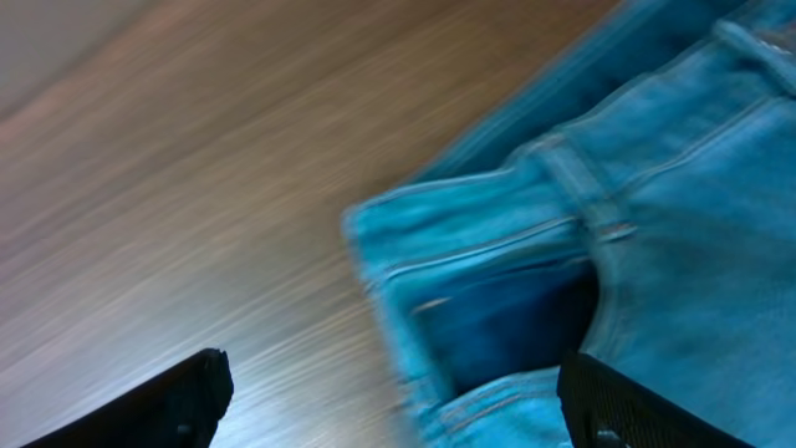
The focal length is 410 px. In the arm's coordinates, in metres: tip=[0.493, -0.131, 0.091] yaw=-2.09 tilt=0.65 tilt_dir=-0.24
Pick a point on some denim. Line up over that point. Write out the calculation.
Denim: pixel (595, 240)
Spot straight below the gripper: (429, 342)
Gap right in the image: about 0.065 m
Gap up in the image: about 0.039 m
Image right, in the arm's axes = (cos(yaw), sin(yaw)) = (cos(-2.09), sin(-2.09)) = (-0.496, -0.868)
Image up, in the arm's axes = (-sin(yaw), cos(yaw)) = (0.868, -0.496)
Move = gap right * image right + gap up * image up = 0.065 * (-0.496, -0.868) + 0.039 * (0.868, -0.496) = (0.002, -0.076) m
Target = tip + move = (0.493, -0.131) + (0.002, -0.076) = (0.495, -0.207) m
Distance to move = sqrt(0.002^2 + (-0.076)^2) = 0.076 m
Lined up before moving (within 0.02 m)? 0.076 >= 0.02, so no
